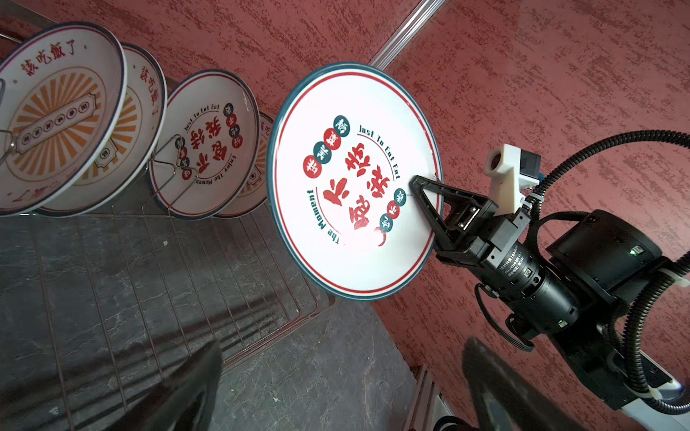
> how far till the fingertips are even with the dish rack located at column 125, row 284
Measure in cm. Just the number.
14.6
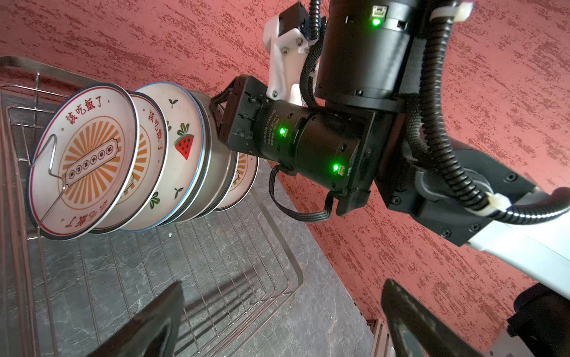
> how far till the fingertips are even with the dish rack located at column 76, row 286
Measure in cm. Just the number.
9.6
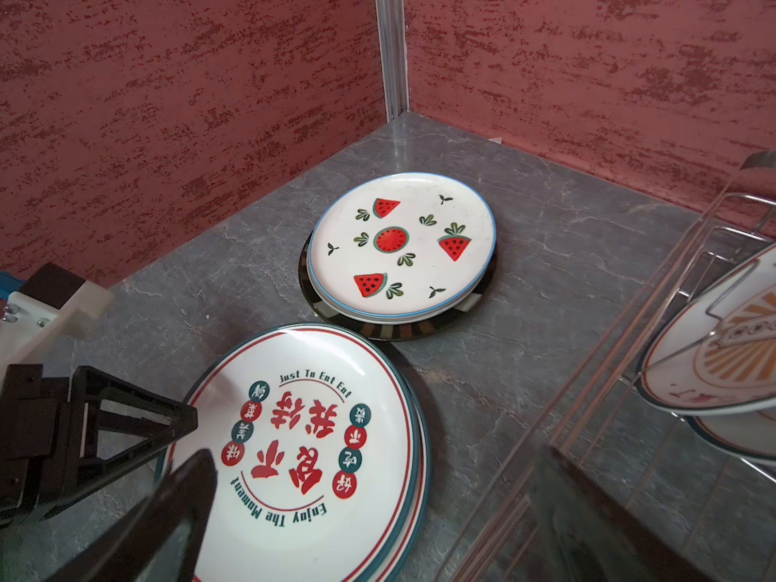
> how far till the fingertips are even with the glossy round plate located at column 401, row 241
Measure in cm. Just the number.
29.3
